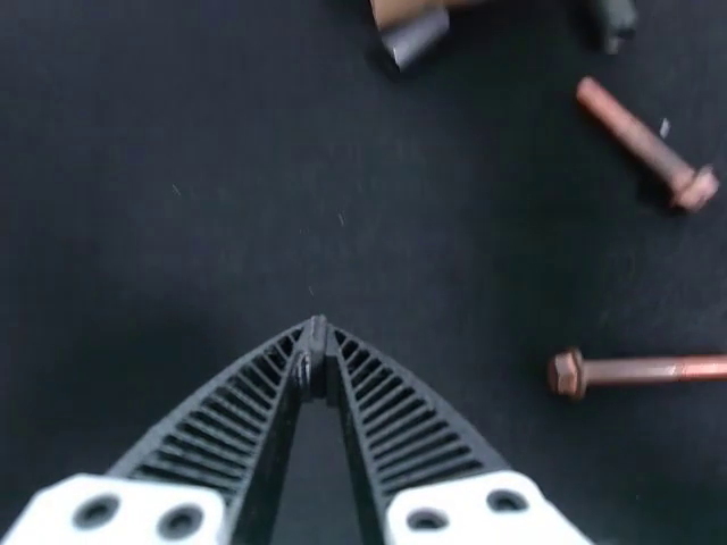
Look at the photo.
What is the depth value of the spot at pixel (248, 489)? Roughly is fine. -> About 0.08 meters from the camera.
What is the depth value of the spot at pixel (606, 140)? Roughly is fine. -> About 0.23 meters from the camera.
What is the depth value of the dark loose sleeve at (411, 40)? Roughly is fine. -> About 0.24 meters from the camera.
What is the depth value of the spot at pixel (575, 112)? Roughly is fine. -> About 0.23 meters from the camera.
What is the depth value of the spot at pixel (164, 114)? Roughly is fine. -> About 0.25 meters from the camera.
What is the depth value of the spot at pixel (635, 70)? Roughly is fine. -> About 0.23 meters from the camera.
